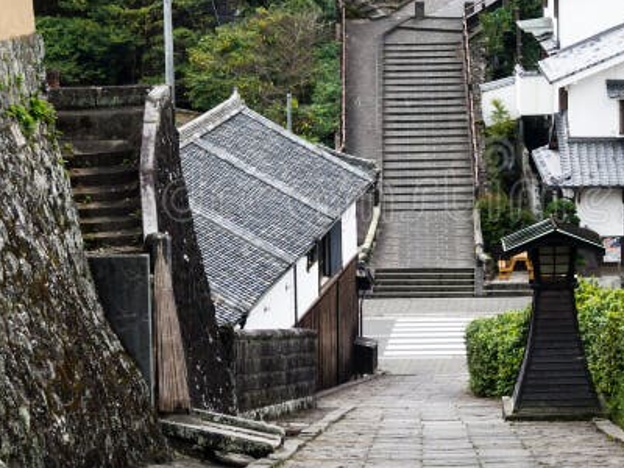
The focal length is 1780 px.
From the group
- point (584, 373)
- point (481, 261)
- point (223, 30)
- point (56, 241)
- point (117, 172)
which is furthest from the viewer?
point (223, 30)

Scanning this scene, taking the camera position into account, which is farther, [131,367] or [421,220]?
[421,220]

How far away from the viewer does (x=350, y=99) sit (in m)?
51.8

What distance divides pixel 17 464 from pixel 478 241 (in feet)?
111

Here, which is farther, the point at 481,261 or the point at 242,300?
the point at 481,261

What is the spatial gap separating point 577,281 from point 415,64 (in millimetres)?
27952

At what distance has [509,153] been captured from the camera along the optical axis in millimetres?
48874

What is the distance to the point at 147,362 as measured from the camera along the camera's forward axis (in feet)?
53.9

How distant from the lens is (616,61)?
44.7 meters

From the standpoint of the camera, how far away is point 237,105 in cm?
3373

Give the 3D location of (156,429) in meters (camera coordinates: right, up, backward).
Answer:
(-1.40, -1.77, -16.23)

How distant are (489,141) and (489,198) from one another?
322 cm

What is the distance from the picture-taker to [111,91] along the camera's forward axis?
18.6 meters

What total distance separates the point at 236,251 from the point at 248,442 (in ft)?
28.3

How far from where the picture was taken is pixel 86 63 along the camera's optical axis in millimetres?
52749

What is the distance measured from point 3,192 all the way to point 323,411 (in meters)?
12.5

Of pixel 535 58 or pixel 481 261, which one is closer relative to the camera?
pixel 481 261

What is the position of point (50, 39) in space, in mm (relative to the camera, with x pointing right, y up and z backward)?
(-7739, 5761, -53029)

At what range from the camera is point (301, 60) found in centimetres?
5157

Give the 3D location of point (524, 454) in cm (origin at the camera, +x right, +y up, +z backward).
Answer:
(221, -229, -1847)

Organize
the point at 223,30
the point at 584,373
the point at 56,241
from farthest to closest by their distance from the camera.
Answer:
the point at 223,30 → the point at 584,373 → the point at 56,241

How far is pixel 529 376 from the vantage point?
76.0 feet

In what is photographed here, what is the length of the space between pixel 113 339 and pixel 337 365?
1720 centimetres
